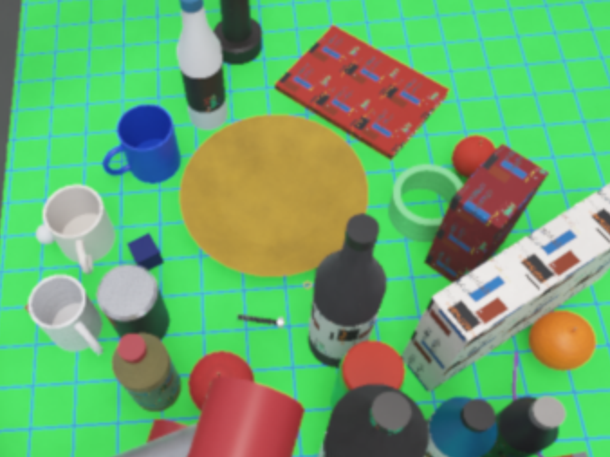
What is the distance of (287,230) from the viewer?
95.0 cm

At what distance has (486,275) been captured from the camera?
71.0cm

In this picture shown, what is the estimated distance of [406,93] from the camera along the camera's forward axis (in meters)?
1.058

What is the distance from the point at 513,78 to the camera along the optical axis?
1.092 m

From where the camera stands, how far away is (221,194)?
3.201 feet

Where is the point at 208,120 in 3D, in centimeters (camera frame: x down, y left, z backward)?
(-16.1, 14.5, -101.4)

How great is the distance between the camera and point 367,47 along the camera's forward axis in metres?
1.099

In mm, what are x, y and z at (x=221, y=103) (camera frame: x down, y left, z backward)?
(-182, 124, -1000)

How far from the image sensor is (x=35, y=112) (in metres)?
1.043

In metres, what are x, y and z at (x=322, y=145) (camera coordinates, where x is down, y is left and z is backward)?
(-0.120, -0.023, -1.008)

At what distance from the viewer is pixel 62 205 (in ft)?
2.983

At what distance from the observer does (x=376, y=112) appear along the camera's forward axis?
1.039 metres

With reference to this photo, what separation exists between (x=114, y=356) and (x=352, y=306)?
27.4cm
